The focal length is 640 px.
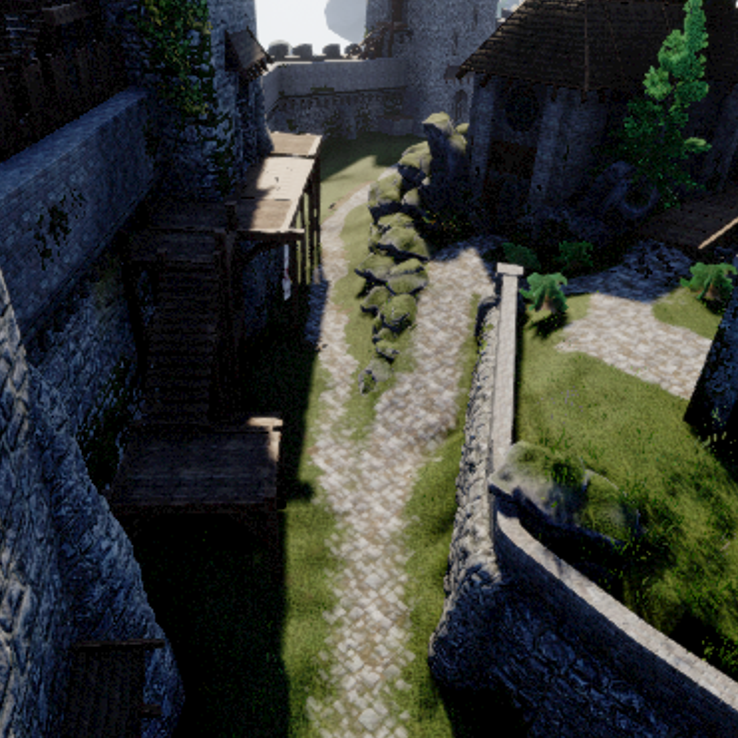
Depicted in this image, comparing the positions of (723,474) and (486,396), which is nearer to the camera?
(723,474)

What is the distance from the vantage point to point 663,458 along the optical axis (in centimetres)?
1539

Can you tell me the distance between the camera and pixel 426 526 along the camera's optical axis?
18.9m

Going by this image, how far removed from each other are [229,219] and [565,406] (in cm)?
1344

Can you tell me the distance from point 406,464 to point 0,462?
14931 mm

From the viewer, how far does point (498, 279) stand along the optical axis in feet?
83.8

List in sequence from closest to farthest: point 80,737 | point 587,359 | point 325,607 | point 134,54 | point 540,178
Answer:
point 80,737 < point 325,607 < point 587,359 < point 134,54 < point 540,178

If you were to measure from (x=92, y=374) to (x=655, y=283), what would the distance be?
20980mm

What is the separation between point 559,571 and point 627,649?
5.95 ft

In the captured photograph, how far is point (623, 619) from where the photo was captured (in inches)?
444

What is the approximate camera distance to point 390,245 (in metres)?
33.0

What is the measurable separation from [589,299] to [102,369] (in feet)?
57.0

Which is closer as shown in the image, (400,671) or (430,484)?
(400,671)

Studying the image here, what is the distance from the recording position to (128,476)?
16365 millimetres

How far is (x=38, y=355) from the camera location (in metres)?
15.3

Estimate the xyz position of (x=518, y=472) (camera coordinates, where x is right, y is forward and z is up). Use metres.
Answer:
(3.34, 13.90, -2.33)

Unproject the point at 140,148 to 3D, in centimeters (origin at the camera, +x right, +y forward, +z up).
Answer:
(-768, 2238, 738)

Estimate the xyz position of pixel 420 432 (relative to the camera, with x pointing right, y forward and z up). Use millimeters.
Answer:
(1919, 22900, -2368)

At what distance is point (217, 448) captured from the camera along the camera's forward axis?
688 inches

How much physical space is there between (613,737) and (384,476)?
11.3 m

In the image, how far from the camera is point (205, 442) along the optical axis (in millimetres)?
17689

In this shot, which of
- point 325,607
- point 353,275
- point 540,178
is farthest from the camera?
point 353,275

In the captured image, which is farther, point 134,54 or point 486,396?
point 134,54
